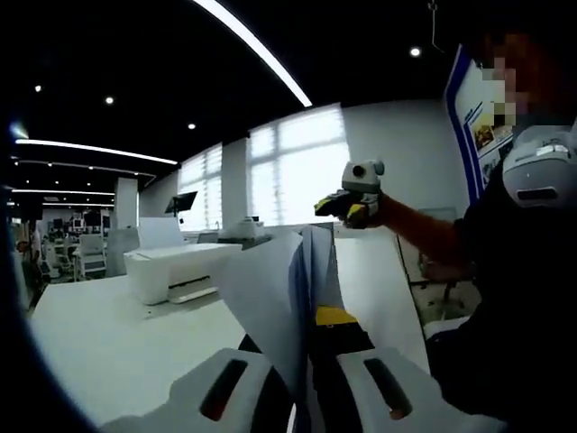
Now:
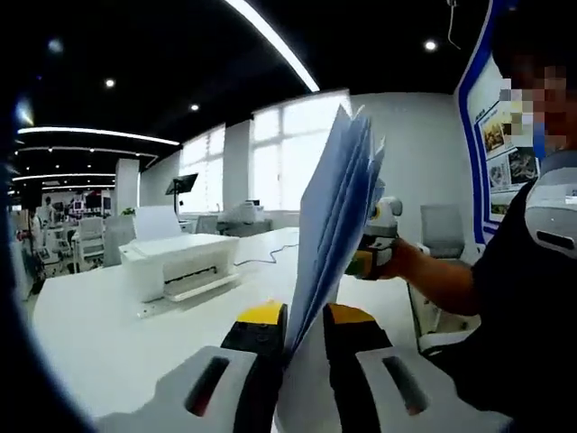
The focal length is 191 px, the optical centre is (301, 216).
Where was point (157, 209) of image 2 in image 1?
[159, 220]
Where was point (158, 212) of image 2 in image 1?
[160, 222]
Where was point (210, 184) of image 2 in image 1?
[209, 202]
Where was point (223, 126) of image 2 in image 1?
[219, 145]
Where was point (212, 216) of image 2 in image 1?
[212, 234]
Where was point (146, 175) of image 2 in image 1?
[145, 194]
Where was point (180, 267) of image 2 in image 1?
[184, 272]
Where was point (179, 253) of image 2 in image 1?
[184, 257]
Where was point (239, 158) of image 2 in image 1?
[237, 175]
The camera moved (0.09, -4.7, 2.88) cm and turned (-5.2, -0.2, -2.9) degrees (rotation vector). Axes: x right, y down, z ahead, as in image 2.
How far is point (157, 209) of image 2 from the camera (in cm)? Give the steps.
In image 1: (159, 220)
Lens distortion: too large to triangulate
Depth by eye ~ 66.4 cm
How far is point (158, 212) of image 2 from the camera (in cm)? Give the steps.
In image 1: (160, 222)
Lens distortion: too large to triangulate
Depth by eye ~ 66.2 cm
